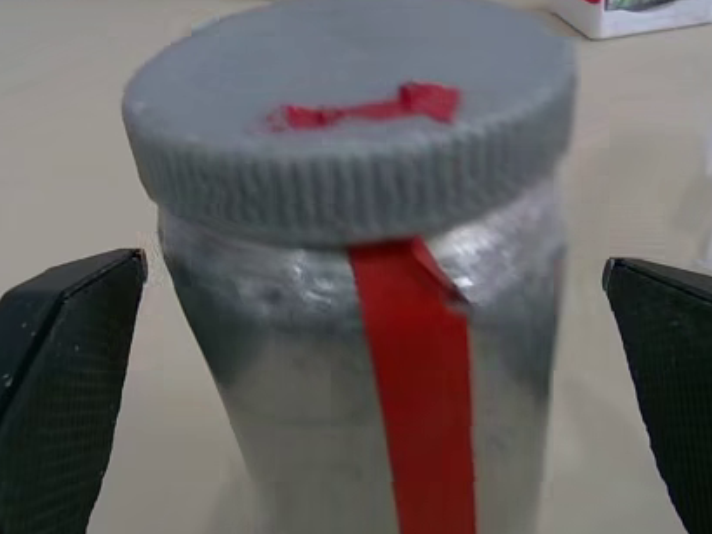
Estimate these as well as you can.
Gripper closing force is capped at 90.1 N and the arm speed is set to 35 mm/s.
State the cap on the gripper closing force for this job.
The gripper closing force is capped at 90.1 N.
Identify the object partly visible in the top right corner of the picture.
It is part of a mostly white box-like item with some red on it.
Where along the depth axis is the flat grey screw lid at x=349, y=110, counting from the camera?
64 millimeters
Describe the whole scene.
A jar with a ridged grey lid and a red vertical strip down its side stands on a pale surface. Two black gripper fingers are on either side of it, and part of a white item with some red on it shows in the background.
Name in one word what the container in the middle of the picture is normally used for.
Storage
